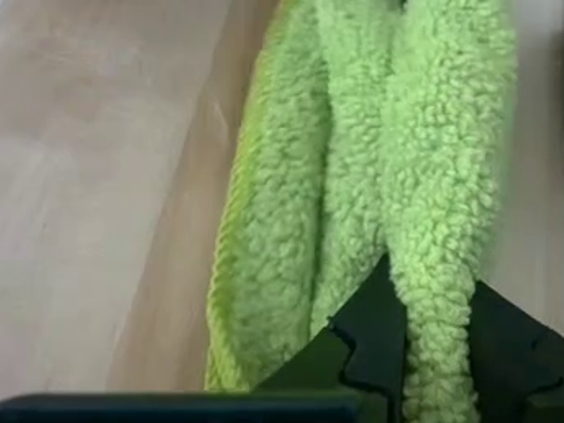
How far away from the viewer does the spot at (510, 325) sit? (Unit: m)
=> roughly 0.07 m
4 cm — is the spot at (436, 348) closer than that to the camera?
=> no
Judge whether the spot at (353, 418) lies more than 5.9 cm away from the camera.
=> no
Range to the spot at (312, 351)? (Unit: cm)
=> roughly 7 cm
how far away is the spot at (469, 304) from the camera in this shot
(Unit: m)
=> roughly 0.08 m
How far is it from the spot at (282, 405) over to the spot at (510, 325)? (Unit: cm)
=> roughly 5 cm
